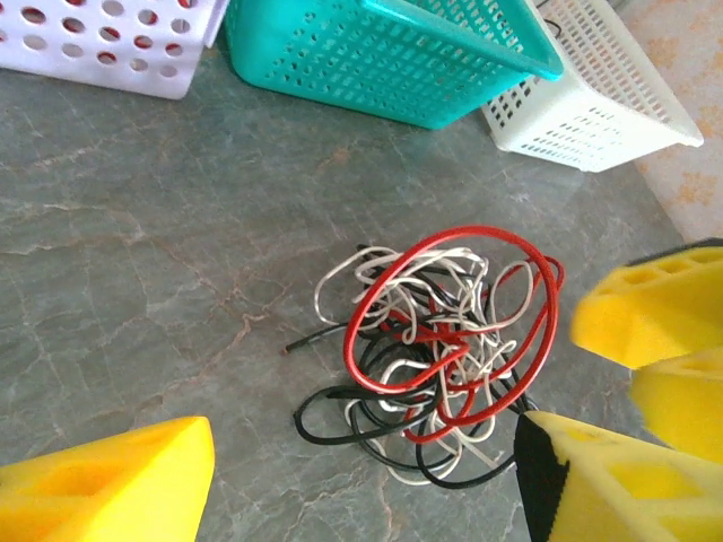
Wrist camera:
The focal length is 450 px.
Operator: how far left-right is the white basket at (611, 112) relative to the hand
Reply in plain English.
Robot: In the left-right direction, the white basket at (611, 112) is displaced from the claw by 21.4 cm right.
Operator: What movement along the gripper's own three axes takes its tips to the teal basket at (420, 62)? Reply in plain English.
Robot: The fingertips will meet the teal basket at (420, 62) after a gripper-frame move of 3.8 cm right, 6.9 cm up and 25.8 cm forward.
Operator: What is the forward (approach-axis) distance from the jaw tips to the white basket at (611, 112)? Reply in plain English.
Robot: Moving straight along its axis, the tool tip reaches the level of the white basket at (611, 112) after 33.6 cm.
